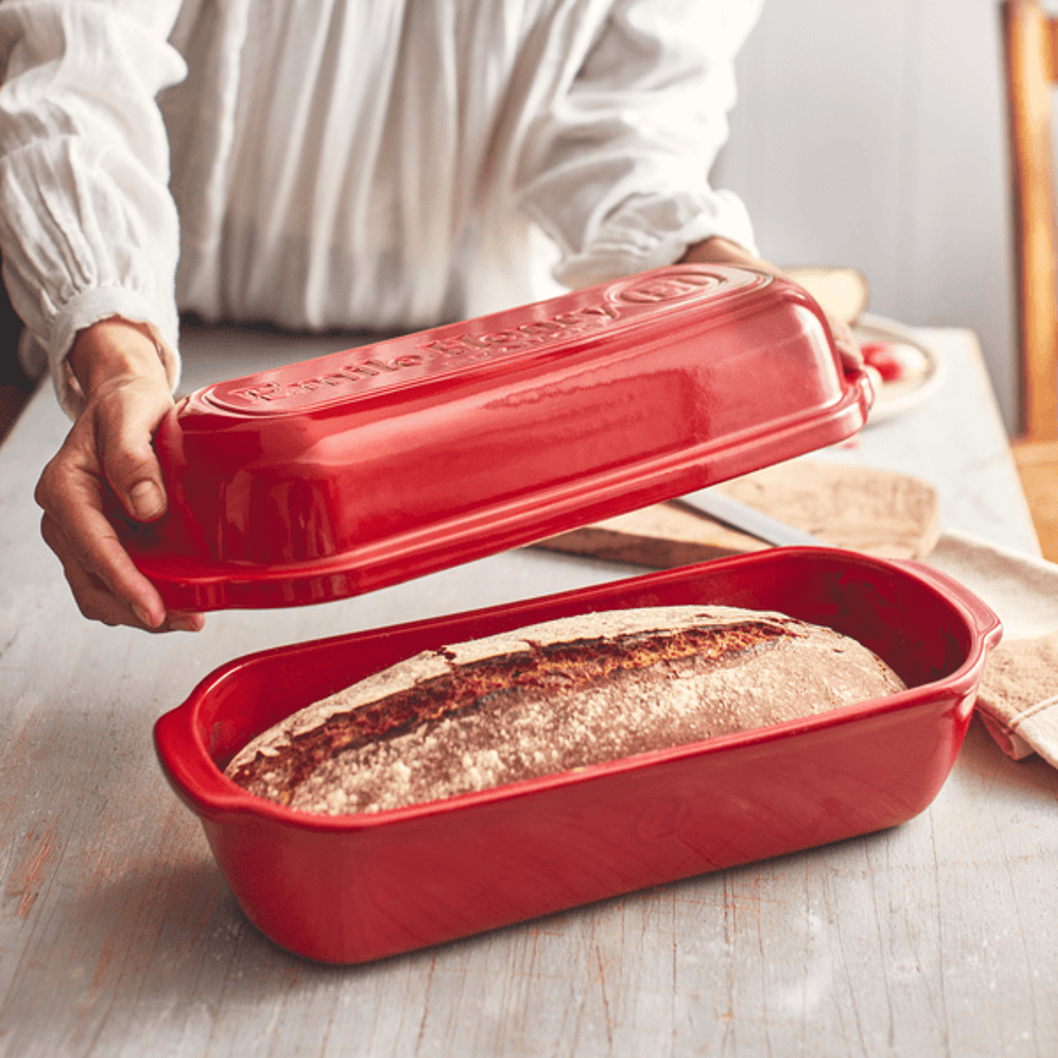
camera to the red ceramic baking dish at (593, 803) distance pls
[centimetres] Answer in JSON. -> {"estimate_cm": 67.6}
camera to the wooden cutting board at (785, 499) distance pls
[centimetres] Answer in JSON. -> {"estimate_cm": 110.4}
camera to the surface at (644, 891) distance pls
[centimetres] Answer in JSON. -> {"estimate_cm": 74.2}
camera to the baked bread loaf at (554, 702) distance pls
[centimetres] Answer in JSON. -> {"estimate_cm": 75.1}
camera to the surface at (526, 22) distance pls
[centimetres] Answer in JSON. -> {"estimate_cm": 122.1}
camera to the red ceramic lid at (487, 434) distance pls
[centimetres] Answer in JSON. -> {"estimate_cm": 73.4}
